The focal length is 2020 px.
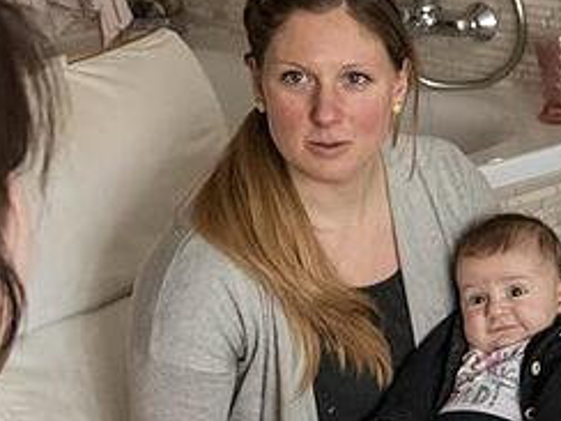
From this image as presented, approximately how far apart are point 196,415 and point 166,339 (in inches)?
3.4

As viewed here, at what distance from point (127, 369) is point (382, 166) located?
0.37 metres

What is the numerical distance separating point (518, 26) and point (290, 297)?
1.36 metres

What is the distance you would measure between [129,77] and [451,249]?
0.45 m

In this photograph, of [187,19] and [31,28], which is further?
[187,19]

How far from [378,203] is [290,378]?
0.85 feet

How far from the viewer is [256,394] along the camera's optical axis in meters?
2.20

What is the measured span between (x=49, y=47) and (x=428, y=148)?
1339 mm

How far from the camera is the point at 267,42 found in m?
2.23

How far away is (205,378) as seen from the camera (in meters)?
2.15

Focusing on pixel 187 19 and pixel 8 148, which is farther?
pixel 187 19

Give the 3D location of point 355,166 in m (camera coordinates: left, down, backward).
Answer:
(-0.08, -0.05, -2.22)

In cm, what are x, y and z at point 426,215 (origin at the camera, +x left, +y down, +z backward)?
(-17, 1, -234)

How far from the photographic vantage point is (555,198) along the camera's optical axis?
3.12m

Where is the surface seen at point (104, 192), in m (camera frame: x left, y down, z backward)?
(0.21, -0.02, -2.42)

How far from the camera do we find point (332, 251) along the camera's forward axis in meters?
2.28

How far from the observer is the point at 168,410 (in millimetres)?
2154

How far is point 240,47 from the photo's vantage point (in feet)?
13.1

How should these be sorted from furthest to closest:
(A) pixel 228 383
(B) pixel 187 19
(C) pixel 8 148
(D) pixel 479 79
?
(B) pixel 187 19
(D) pixel 479 79
(A) pixel 228 383
(C) pixel 8 148

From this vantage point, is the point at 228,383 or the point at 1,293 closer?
the point at 1,293

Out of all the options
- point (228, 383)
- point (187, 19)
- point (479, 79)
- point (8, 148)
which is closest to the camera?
point (8, 148)

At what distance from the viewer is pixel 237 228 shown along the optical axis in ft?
7.20

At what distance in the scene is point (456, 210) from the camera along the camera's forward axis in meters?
2.37
